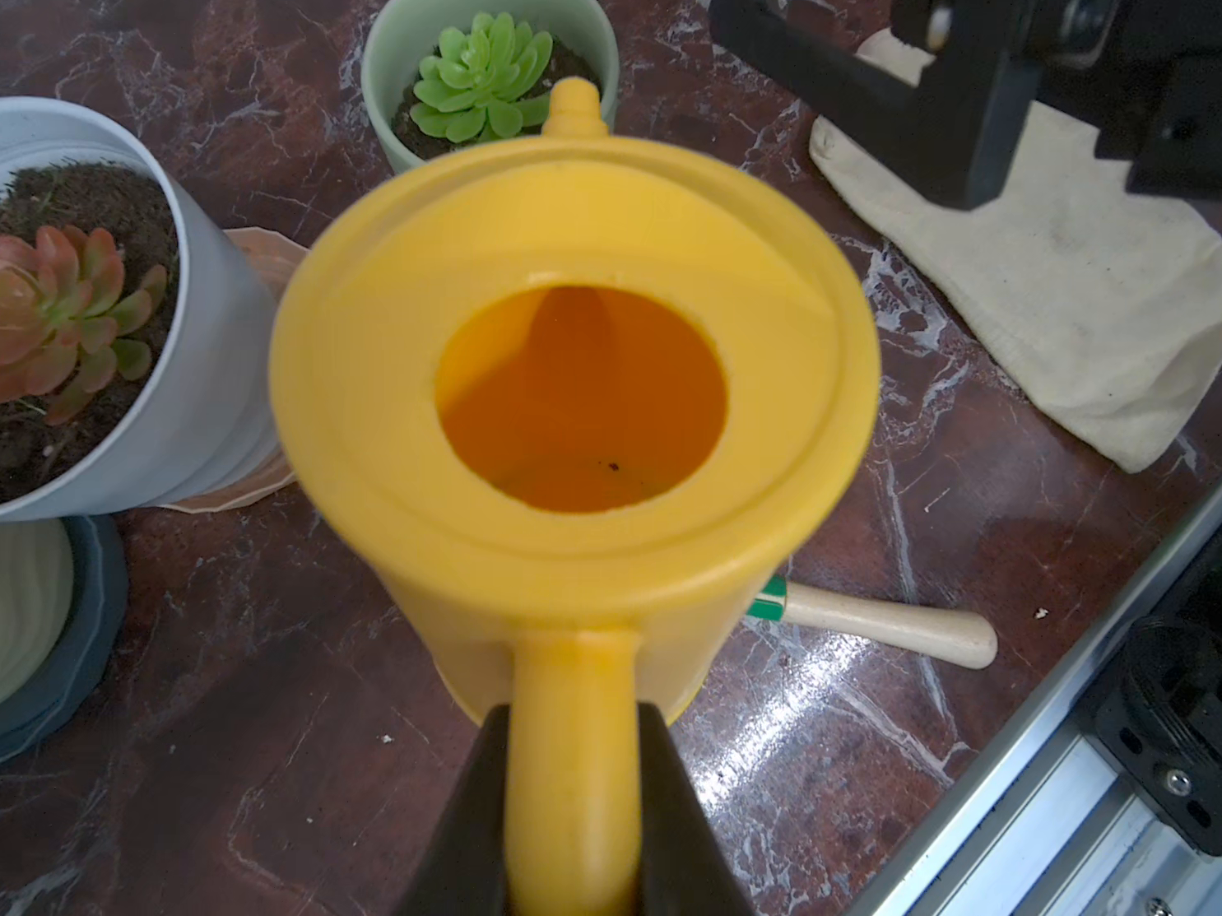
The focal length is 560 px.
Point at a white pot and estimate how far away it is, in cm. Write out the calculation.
Location: (193, 437)
Endpoints: (26, 98), (31, 518)
Apparent size = sqrt((31 - 26)^2 + (518 - 98)^2) = 420 px
True size: about 13.0 cm
Distance from the camera = focal length * true size / apparent size = 560 * 13.0 / 420 = 17.3 cm
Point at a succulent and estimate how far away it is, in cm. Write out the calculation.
Location: (51, 321)
Endpoints: (31, 394), (84, 233)
Apparent size = sqrt((84 - 31)^2 + (394 - 233)^2) = 169 px
True size: about 5.6 cm
Distance from the camera = focal length * true size / apparent size = 560 * 5.6 / 169 = 18.6 cm
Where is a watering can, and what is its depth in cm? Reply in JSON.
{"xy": [611, 272], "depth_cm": 8.9}
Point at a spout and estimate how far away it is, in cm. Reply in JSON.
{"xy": [572, 101], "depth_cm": 10.7}
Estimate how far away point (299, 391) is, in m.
0.075
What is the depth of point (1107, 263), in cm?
29.6
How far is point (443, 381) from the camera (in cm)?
8.2
